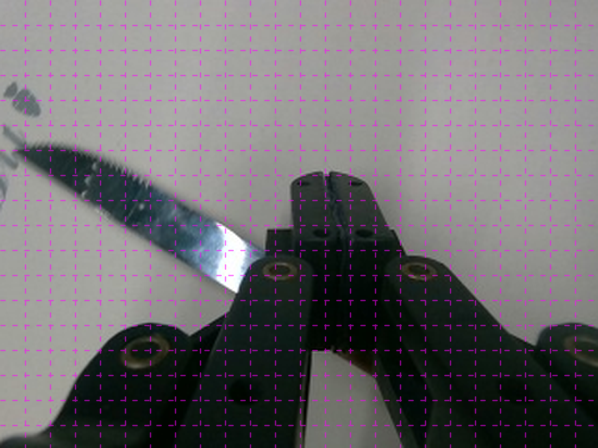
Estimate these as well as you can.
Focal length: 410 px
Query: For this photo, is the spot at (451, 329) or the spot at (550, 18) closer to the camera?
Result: The spot at (451, 329)
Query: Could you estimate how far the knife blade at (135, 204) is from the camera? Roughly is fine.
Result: 0.13 meters
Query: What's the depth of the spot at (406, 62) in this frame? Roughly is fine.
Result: 0.12 meters
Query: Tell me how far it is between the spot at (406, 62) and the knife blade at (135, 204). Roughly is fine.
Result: 0.09 meters
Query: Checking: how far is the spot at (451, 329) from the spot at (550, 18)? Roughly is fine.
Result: 0.10 meters
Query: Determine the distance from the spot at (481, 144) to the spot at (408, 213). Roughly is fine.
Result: 0.03 meters
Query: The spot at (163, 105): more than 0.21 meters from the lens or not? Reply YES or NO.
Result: NO
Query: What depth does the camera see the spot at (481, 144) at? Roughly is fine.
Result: 0.11 meters
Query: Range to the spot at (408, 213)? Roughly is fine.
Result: 0.11 meters
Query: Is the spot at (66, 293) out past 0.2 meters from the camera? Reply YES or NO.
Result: NO
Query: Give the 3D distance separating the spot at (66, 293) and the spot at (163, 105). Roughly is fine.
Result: 0.07 meters
